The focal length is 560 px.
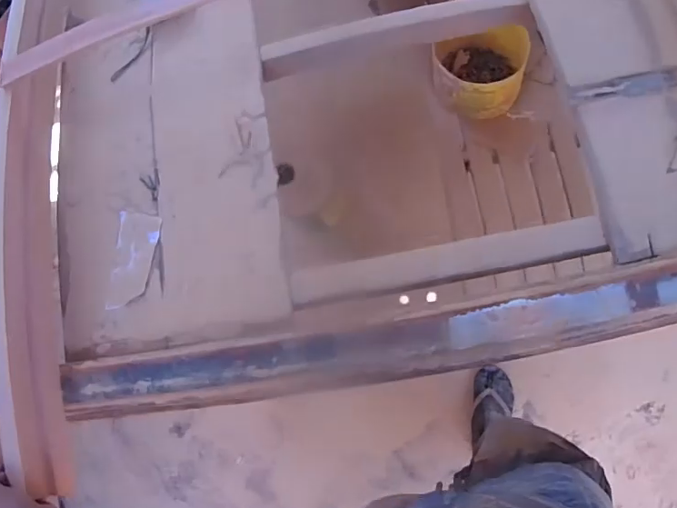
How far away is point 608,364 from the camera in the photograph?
128.9cm

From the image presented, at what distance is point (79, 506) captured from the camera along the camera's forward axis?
1505 mm

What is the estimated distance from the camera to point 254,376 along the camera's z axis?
616 millimetres

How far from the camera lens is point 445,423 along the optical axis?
1320 millimetres

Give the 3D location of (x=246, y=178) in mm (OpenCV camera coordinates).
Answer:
(-118, -97, 710)

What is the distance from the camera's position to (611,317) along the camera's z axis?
0.560 meters

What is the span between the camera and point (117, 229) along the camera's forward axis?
2.392ft

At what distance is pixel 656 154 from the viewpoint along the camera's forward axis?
1.933 feet

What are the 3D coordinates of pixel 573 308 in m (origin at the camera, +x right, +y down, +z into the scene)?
(0.255, 0.060, 0.568)

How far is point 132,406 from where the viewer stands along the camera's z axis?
0.639 meters

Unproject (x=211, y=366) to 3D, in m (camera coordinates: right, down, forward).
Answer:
(-0.147, 0.129, 0.625)

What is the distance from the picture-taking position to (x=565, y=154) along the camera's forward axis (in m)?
0.987
